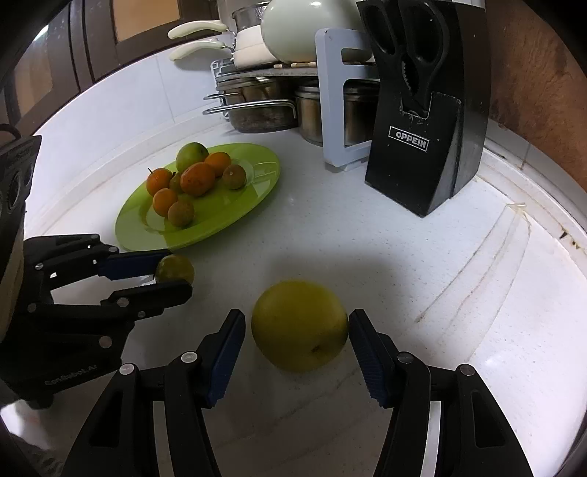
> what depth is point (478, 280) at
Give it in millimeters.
I'd say 143 mm.
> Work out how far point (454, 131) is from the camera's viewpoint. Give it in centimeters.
That's 12.8 cm.
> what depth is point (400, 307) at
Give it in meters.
Depth: 0.141 m.
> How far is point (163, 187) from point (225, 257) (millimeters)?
Best guess: 154 mm.
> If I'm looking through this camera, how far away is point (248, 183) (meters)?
Roughly 0.243 m.
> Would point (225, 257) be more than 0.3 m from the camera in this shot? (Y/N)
N.
